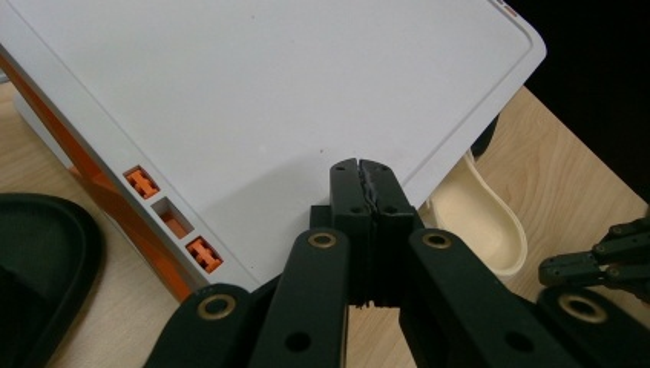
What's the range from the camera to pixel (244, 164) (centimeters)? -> 10.9 cm
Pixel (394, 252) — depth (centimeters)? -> 8.0 cm
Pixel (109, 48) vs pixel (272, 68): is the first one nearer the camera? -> Yes
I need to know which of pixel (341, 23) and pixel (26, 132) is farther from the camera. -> Pixel (26, 132)
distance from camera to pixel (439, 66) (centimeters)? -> 16.4 cm
